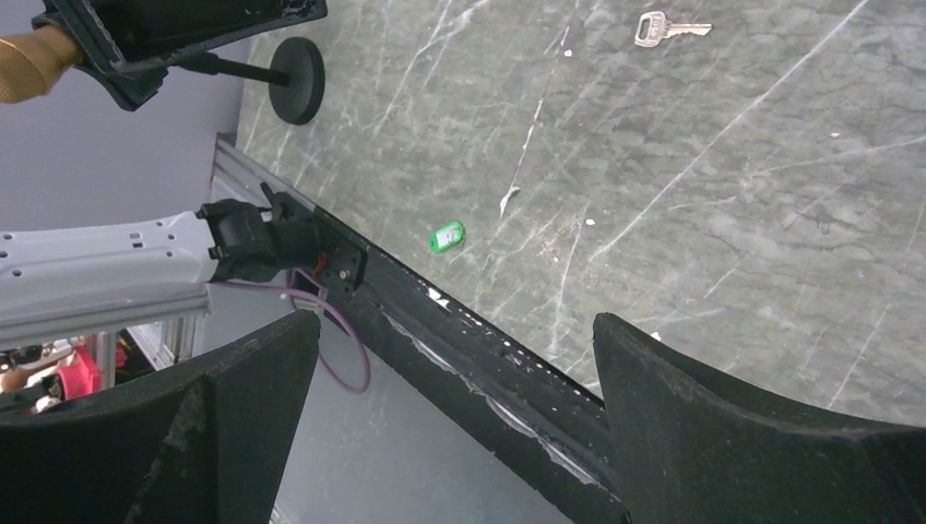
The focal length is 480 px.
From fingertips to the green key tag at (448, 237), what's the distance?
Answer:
Estimated at 34.4 centimeters.
